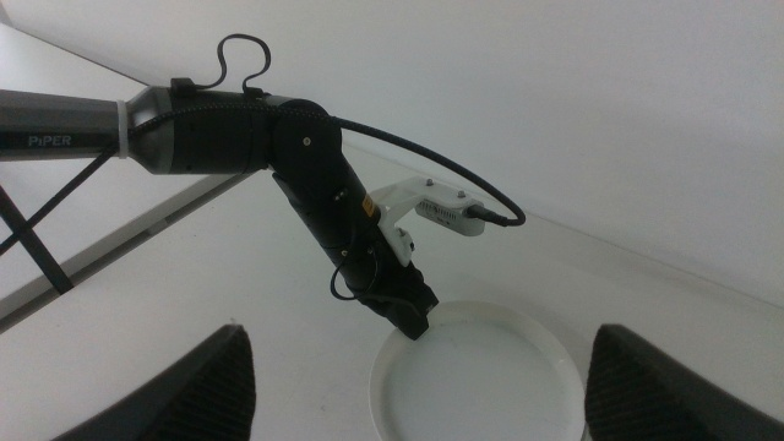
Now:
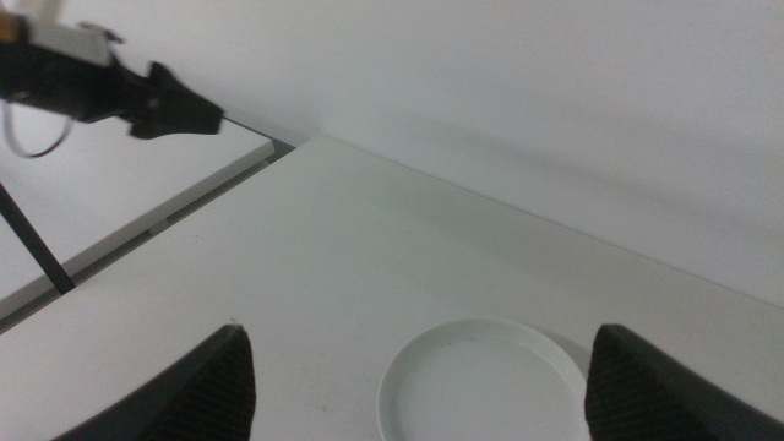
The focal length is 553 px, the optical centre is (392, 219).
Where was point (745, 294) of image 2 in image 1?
[744, 293]
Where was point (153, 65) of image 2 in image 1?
moved
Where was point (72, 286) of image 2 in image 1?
[71, 285]
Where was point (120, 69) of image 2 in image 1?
moved
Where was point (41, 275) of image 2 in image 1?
[39, 275]
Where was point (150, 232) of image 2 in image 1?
[148, 231]
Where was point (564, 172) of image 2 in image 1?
[562, 171]
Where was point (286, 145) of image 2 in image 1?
hidden
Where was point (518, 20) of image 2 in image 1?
[516, 19]
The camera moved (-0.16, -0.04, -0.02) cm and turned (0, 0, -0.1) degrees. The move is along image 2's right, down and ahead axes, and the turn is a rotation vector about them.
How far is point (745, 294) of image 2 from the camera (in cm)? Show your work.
Match in image 1: (744, 293)
Lens distortion: small
Without the rotation = (744, 293) rotated by (0, 0, 0.1) degrees = (744, 294)
Parallax in x = 744 - 745 = -1 px, too small to triangulate
Estimated depth: about 59.9 cm
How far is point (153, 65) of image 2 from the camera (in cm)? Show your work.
Match in image 1: it moved, so can't triangulate
Estimated depth: about 41.0 cm
